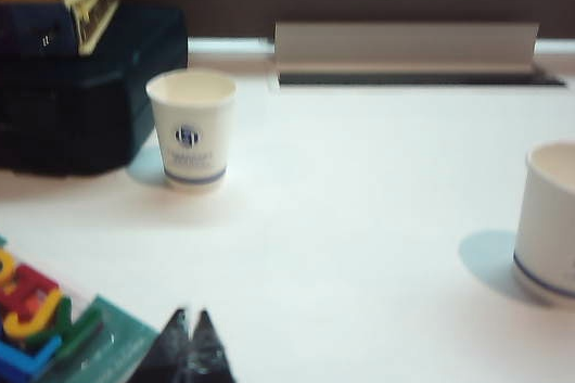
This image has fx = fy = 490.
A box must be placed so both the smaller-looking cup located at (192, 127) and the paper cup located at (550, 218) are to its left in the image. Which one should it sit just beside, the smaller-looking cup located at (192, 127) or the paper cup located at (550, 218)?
the paper cup

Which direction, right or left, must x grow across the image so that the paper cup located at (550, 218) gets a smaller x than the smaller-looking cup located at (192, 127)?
left

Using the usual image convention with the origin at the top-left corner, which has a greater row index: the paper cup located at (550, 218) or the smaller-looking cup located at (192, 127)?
the paper cup

